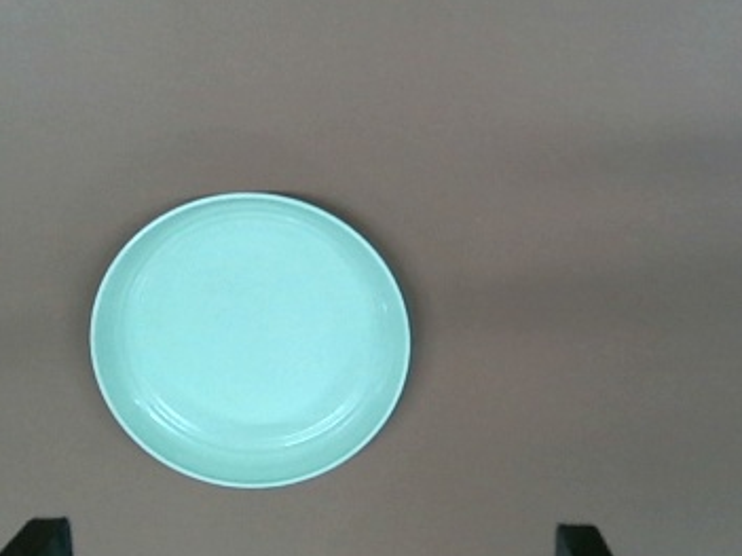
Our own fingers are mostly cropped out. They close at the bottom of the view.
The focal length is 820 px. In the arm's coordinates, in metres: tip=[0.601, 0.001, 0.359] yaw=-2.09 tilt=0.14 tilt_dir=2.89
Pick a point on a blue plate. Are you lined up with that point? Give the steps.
Blue plate: pixel (250, 341)
Spot straight below the gripper: (329, 199)
Error right in the image ~ -0.054 m
Error up in the image ~ -0.093 m
Image right, in the arm's axes = (cos(yaw), sin(yaw)) = (cos(-2.09), sin(-2.09)) = (-0.496, -0.868)
Image up, in the arm's axes = (-sin(yaw), cos(yaw)) = (0.868, -0.496)
Move = error right * image right + error up * image up = -0.054 * (-0.496, -0.868) + (-0.093) * (0.868, -0.496) = (-0.054, 0.093) m
Target = tip + move = (0.601, 0.001) + (-0.054, 0.093) = (0.547, 0.094) m
Distance to move = sqrt((-0.054)**2 + 0.093**2) = 0.108 m
Lined up (within 0.02 m)? 0.108 >= 0.02, so no
